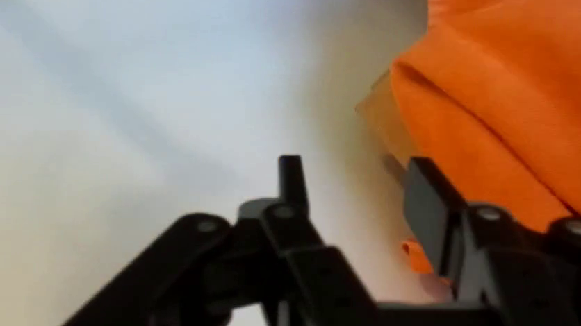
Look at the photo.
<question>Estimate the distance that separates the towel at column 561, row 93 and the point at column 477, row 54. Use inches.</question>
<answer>I get 2.4 inches.</answer>
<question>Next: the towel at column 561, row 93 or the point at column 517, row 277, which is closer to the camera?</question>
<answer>Pretty sure it's the point at column 517, row 277.</answer>
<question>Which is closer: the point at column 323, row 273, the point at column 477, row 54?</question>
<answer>Closer: the point at column 323, row 273</answer>
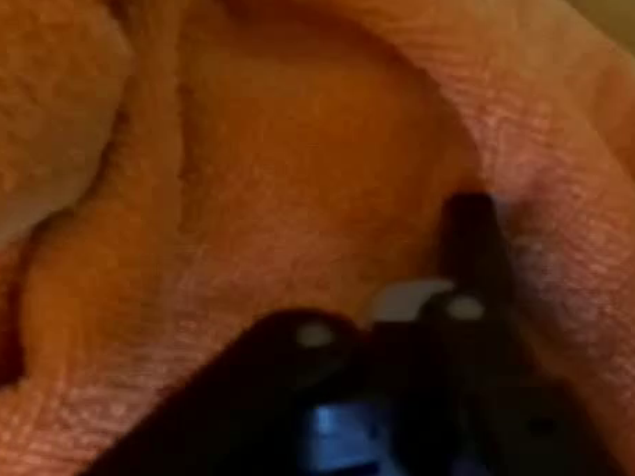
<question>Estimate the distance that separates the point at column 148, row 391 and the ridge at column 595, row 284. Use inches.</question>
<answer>I get 2.5 inches.</answer>
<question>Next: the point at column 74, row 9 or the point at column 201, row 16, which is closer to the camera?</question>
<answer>Pretty sure it's the point at column 74, row 9.</answer>
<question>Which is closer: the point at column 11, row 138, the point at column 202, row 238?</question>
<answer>Closer: the point at column 11, row 138</answer>
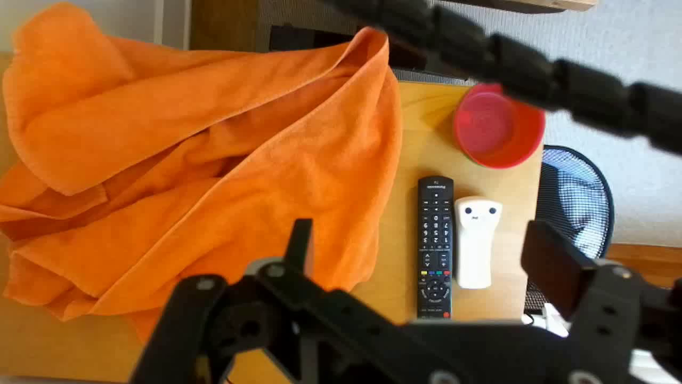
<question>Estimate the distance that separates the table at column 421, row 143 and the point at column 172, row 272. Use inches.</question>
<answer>I get 15.3 inches.</answer>
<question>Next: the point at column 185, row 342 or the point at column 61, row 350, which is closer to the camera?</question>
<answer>Pretty sure it's the point at column 185, row 342.</answer>
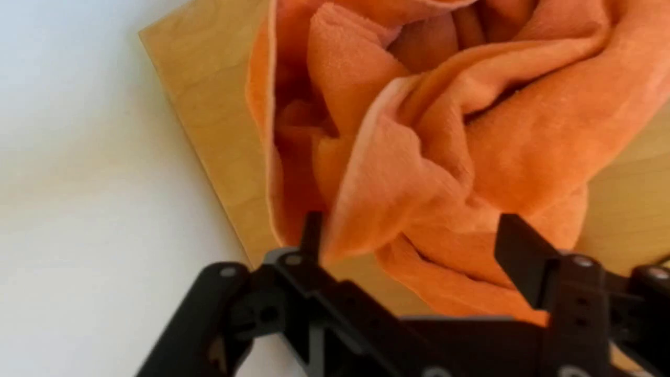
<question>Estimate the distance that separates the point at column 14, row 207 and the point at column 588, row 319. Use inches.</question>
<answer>I get 16.2 inches.</answer>
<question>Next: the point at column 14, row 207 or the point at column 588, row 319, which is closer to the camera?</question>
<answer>Pretty sure it's the point at column 588, row 319.</answer>
